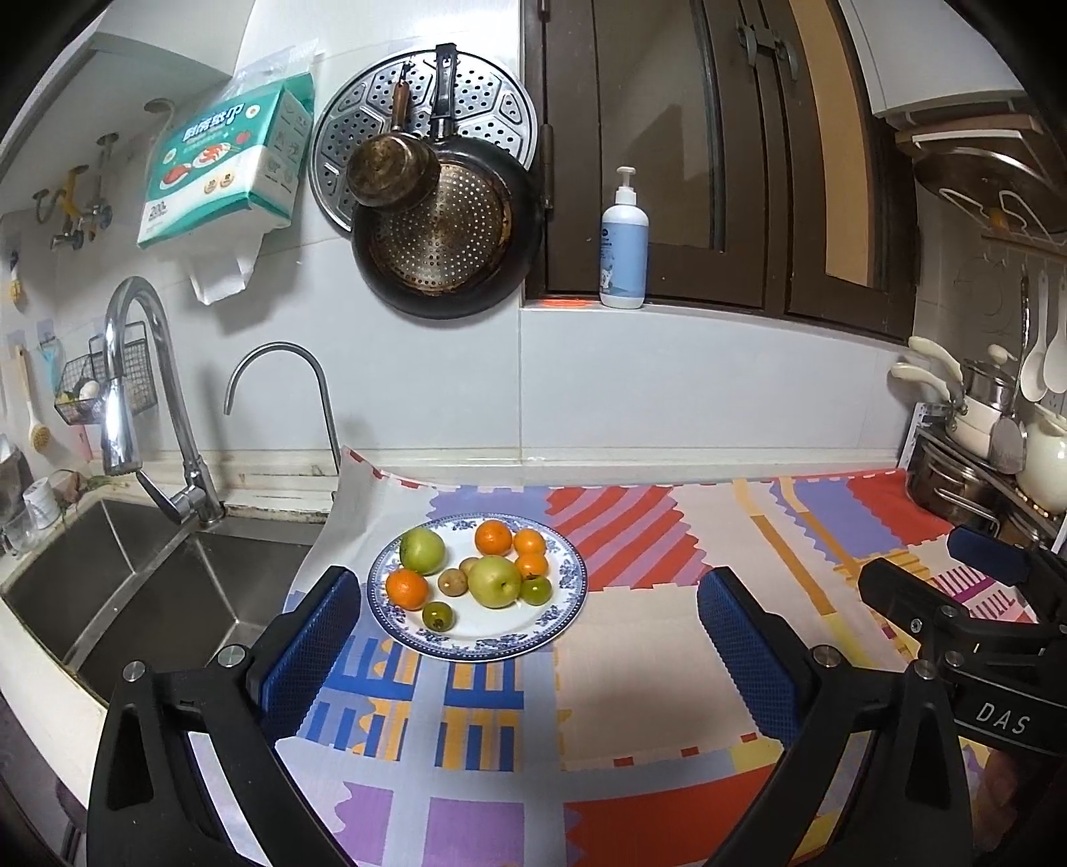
Prompt: Could you tell me whether the apple at (494,582) would fit into a gap 3 in wide?
a) Yes
b) No
Response: a) Yes

Prompt: distance from the apple at (494,582) to the small brown-green round fruit at (453,582)? Roughly is fine.
Response: 2 in

